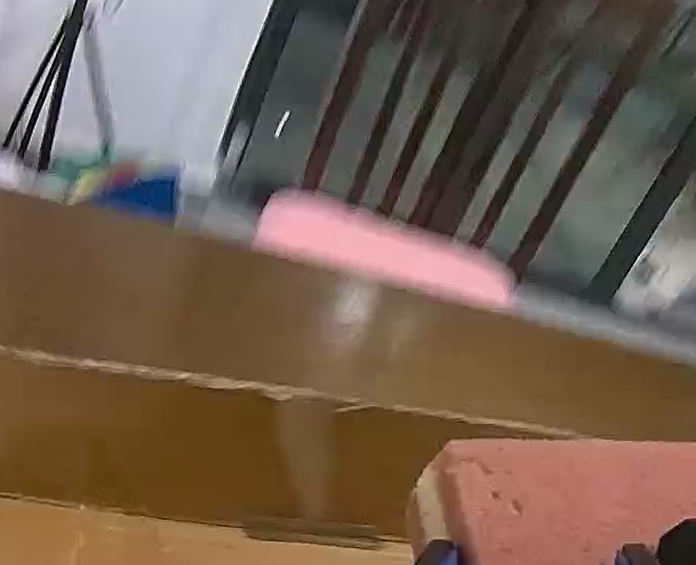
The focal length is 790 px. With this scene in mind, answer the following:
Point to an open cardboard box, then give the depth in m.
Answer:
(145, 445), 0.268 m

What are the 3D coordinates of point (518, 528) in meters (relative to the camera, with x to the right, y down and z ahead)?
(0.033, 0.049, 0.150)

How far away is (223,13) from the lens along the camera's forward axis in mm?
1623

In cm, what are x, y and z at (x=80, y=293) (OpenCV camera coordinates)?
(-13.5, 0.2, 37.9)

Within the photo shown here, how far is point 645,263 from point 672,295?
163 mm

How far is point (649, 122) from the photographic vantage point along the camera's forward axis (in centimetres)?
198.2

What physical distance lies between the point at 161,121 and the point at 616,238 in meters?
1.27

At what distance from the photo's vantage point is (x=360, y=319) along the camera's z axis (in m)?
0.44

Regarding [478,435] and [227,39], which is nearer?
[478,435]

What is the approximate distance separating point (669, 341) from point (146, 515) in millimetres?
2228

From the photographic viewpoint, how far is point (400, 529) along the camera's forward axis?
0.31 metres

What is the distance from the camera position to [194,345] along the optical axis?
0.38 m

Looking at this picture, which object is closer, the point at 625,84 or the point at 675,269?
the point at 625,84

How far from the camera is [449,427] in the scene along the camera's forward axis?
29.2cm

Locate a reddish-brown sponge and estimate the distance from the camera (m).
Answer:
(556, 562), 0.148 m

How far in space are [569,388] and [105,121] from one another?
1443 millimetres

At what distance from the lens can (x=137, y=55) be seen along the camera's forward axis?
5.360ft

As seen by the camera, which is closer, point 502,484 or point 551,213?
point 502,484

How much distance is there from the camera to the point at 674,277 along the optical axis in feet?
7.71
